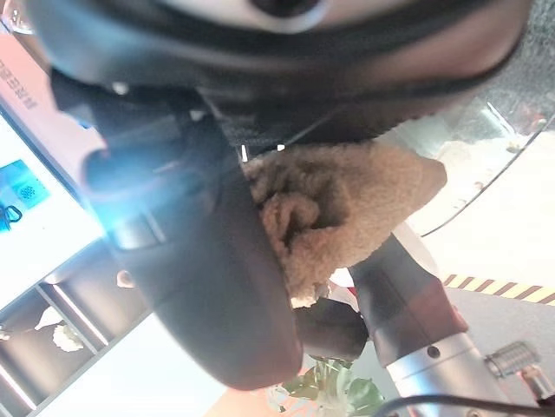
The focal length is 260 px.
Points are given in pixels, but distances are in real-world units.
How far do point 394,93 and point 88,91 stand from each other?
2.28 inches

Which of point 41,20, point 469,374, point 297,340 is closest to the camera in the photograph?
point 41,20

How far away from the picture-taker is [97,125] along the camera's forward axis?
0.158ft

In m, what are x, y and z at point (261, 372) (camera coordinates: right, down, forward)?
(-0.004, 0.045, 0.076)

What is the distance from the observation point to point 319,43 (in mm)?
42

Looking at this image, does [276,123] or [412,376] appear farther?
[412,376]

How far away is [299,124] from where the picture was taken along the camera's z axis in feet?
0.204

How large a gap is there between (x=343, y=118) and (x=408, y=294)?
0.210 m

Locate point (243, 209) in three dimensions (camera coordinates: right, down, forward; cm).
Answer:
(-0.8, -0.2, 6.0)

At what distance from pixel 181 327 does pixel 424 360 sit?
0.228 metres

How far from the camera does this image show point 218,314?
64mm

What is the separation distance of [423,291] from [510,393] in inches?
4.38

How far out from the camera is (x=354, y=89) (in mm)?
51

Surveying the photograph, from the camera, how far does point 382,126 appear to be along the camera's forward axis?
66 millimetres

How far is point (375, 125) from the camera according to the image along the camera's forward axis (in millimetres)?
65

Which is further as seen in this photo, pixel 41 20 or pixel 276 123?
pixel 276 123

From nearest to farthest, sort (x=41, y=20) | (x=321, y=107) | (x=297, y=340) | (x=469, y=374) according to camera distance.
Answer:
1. (x=41, y=20)
2. (x=321, y=107)
3. (x=297, y=340)
4. (x=469, y=374)

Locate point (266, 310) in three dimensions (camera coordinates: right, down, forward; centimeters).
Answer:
(-0.2, 2.4, 6.7)

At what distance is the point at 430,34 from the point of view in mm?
42

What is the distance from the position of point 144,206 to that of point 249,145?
3.6 cm

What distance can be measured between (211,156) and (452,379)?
0.259 meters

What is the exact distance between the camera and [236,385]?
7.6 cm
